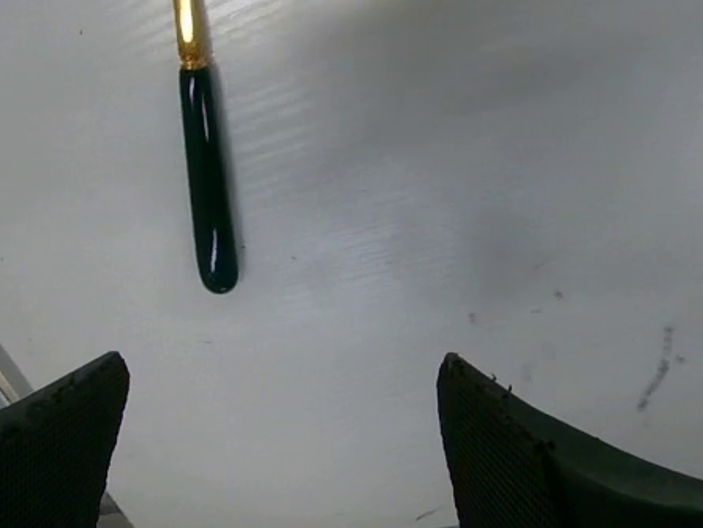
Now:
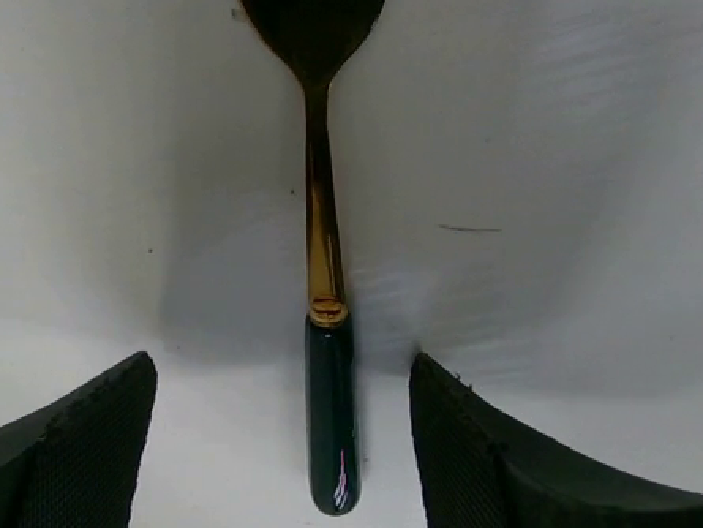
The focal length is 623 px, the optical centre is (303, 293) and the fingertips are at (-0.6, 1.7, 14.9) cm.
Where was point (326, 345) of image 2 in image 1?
[193, 95]
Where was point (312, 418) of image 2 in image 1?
[190, 180]
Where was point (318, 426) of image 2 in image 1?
[195, 192]
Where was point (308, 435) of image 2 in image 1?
[193, 203]
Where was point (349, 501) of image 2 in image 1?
[231, 280]
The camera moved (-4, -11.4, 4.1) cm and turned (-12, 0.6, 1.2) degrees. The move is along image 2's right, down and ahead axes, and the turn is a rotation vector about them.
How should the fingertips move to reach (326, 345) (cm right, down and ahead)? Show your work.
In image 1: (193, 95)
Lens distortion: small
Corrected for the turn = (193, 95) rotated by (12, -0.6, -1.2) degrees = (169, -59)
Disparity in y = -59 - 345 = -404 px
Pixels from centre = -59 - 293 = -352 px
Depth = (focal length × move down - pixels from centre × move ahead) / disparity = (623 × (-11.4) - (-352) × 4.1) / (-404) = (-7102.2 - (-1443.2)) / (-404) = -5659 / (-404) = 14.0 cm
Right of the camera = (x - centre x) × depth / focal length = (326 - 303) × 14.0 / 623 = 0.5 cm
Down from the camera = (y - centre y) × depth / focal length = (345 - 293) × 14.0 / 623 = 1.2 cm
From the fingertips = (right, down, depth) - fingertips = (0.5, 1.2, 14.0) - (-0.6, 1.7, 14.9) = (1.1, -0.5, -0.9) cm
Would closing now pinch that exact spot? maybe
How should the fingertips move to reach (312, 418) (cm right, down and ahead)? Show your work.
In image 1: (190, 180)
Lens distortion: small
Corrected for the turn = (190, 180) rotated by (12, -0.6, -1.2) degrees = (172, 40)
Disparity in y = 40 - 418 = -378 px
Pixels from centre = 40 - 293 = -253 px
Depth = (focal length × move down - pixels from centre × move ahead) / disparity = (623 × (-11.4) - (-253) × 4.1) / (-378) = (-7102.2 - (-1037.3)) / (-378) = -6064.9 / (-378) = 16.0 cm
Right of the camera = (x - centre x) × depth / focal length = (312 - 303) × 16.0 / 623 = 0.2 cm
Down from the camera = (y - centre y) × depth / focal length = (418 - 293) × 16.0 / 623 = 3.2 cm
From the fingertips = (right, down, depth) - fingertips = (0.2, 3.2, 16.0) - (-0.6, 1.7, 14.9) = (0.8, 1.5, 1.1) cm
Would closing now pinch that exact spot? maybe
